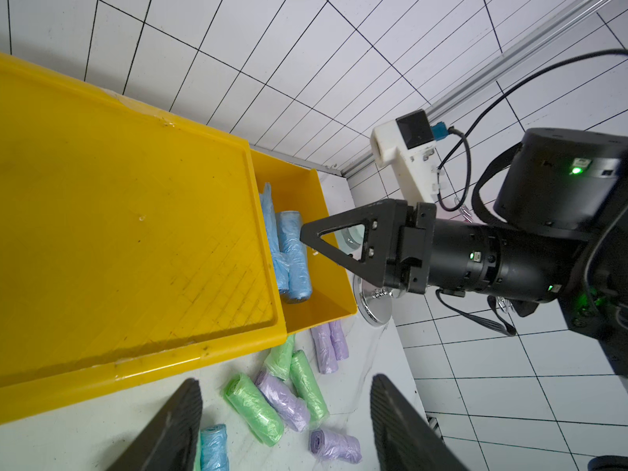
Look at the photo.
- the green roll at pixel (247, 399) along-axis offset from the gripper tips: 17 cm
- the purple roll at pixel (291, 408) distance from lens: 41 cm
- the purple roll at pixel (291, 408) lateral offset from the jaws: Right by 2 cm
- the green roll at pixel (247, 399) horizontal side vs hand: Left
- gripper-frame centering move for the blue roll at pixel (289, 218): Right by 1 cm, then down by 4 cm
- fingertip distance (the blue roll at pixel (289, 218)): 24 cm
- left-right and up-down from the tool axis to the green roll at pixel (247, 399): Left by 4 cm, then down by 27 cm
